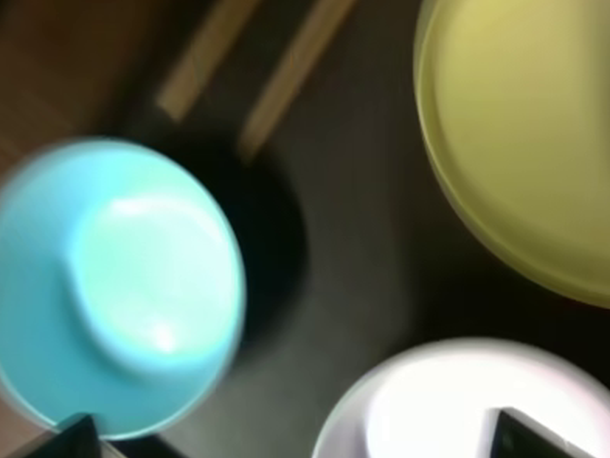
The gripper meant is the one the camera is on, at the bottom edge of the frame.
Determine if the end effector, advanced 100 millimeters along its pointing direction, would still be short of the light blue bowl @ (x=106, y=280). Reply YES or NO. YES.
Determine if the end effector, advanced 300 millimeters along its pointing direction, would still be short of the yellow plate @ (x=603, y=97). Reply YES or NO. NO.
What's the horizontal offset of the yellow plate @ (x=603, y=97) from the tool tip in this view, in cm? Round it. Right: 14 centimeters.
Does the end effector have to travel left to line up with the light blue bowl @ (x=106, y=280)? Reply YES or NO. YES.
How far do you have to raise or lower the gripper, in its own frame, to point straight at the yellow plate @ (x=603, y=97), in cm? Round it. Up: 5 centimeters.
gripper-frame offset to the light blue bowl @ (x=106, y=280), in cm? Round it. Left: 9 centimeters; down: 4 centimeters; forward: 15 centimeters.
